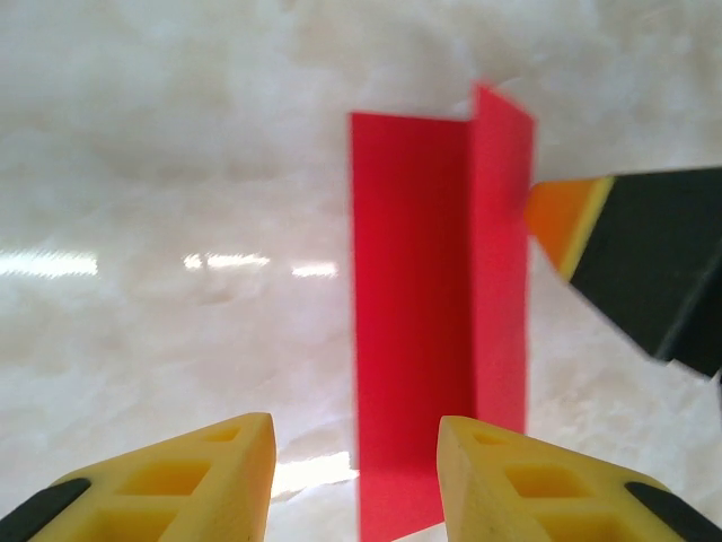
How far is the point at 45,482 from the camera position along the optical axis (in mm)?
143

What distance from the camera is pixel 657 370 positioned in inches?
10.97

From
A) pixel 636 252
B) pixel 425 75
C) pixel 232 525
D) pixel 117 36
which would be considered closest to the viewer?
pixel 232 525

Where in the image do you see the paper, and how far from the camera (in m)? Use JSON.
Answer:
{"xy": [429, 315], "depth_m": 0.199}

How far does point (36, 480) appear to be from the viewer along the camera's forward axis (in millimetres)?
141

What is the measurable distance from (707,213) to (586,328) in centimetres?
15.3

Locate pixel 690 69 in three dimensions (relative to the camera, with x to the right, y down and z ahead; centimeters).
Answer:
(20.0, -12.2, 26.1)

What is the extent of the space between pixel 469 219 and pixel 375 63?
0.08 metres

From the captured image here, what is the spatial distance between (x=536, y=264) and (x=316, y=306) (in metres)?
0.12

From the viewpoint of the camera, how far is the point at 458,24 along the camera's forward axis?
0.619ft

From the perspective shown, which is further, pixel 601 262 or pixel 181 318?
pixel 181 318

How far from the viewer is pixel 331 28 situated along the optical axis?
0.17 metres

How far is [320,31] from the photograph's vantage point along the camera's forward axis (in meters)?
0.16

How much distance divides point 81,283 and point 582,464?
0.14m

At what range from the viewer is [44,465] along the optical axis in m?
0.14

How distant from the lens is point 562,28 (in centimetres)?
21.4

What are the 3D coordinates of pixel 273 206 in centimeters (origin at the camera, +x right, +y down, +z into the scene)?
(-3.0, -2.5, 16.4)

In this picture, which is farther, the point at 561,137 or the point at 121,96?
the point at 561,137
